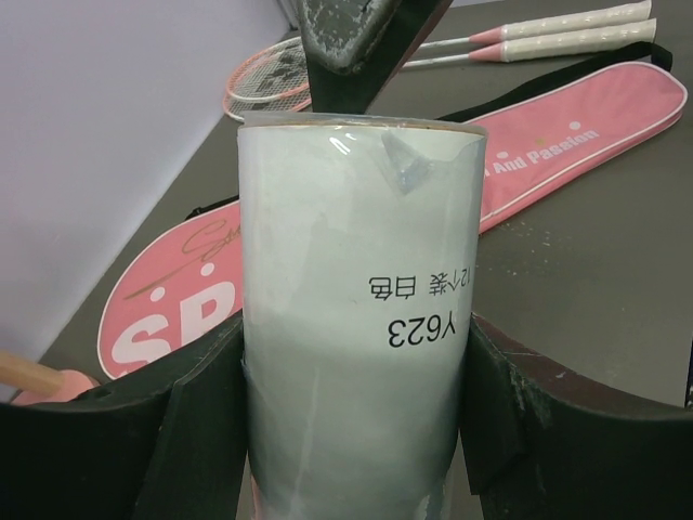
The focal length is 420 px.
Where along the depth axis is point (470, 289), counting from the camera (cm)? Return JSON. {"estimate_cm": 10.2}
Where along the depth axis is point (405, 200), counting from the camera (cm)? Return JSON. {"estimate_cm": 7.9}
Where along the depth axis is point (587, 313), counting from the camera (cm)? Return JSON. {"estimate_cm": 34.1}
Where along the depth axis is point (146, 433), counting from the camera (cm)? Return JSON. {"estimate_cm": 6.6}
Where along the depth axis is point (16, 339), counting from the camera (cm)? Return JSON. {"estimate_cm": 59.1}
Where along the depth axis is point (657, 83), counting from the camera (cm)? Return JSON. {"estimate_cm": 41.8}
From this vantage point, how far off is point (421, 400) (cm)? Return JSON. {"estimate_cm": 9.5}
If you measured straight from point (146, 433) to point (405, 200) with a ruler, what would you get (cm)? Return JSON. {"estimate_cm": 5.9}
